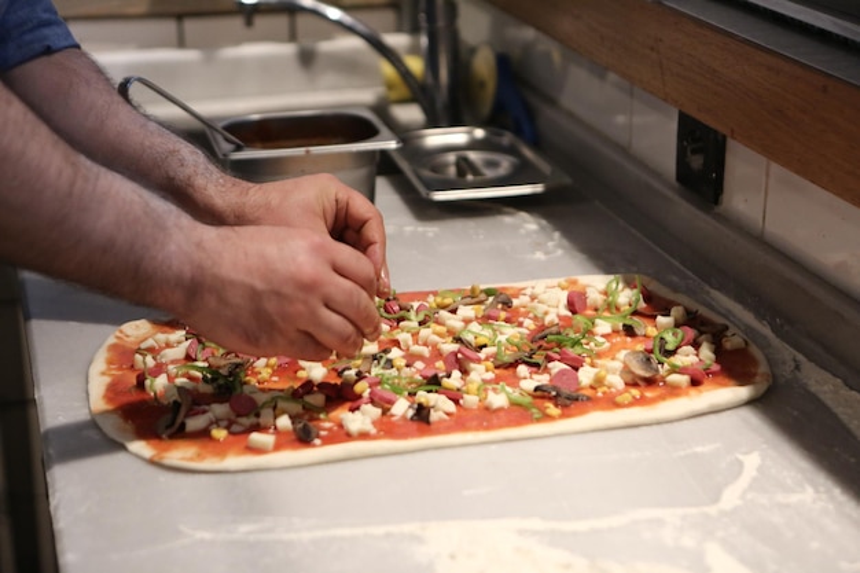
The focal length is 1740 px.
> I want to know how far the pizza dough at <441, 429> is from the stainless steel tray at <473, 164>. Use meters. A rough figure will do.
around 0.5m
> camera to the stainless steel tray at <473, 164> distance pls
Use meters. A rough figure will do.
around 1.7m
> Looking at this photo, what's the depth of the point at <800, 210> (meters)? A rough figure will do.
around 1.4m
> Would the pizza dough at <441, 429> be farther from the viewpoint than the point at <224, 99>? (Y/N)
N
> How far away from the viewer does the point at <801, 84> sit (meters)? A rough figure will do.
around 1.3m
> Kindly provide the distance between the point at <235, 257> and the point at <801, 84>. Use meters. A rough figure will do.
around 0.4m
